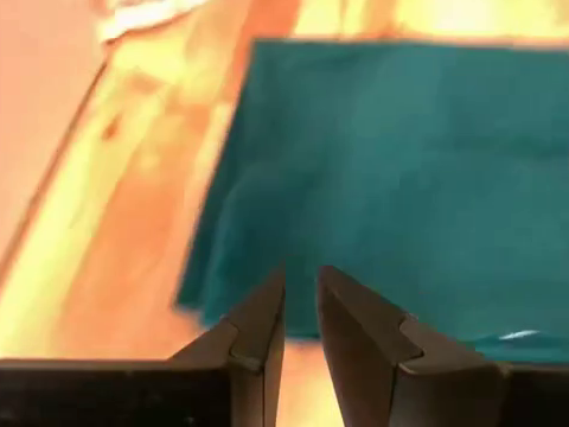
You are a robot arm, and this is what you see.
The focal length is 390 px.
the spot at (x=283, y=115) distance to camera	0.282 meters.
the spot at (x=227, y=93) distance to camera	0.292 meters.
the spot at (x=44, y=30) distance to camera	0.254 meters.
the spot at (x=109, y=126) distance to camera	0.270 meters.
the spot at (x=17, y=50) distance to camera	0.233 meters.
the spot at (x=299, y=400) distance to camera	0.196 meters.
